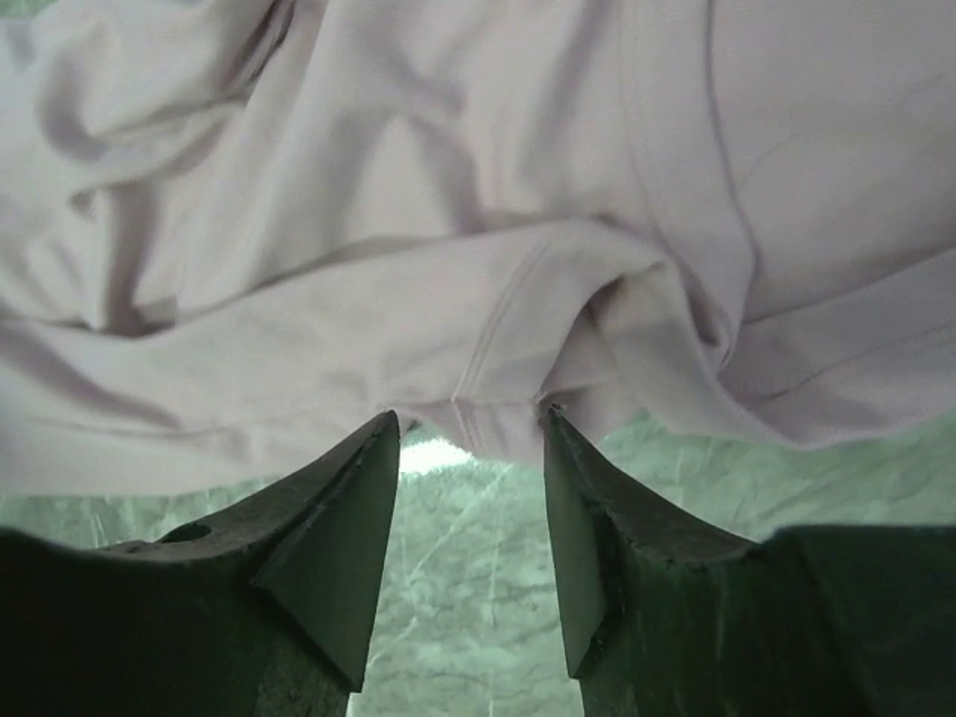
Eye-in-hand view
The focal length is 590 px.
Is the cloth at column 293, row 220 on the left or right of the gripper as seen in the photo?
left
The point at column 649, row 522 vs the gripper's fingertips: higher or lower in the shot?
lower
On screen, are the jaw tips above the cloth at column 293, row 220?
no
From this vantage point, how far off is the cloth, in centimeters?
21.5
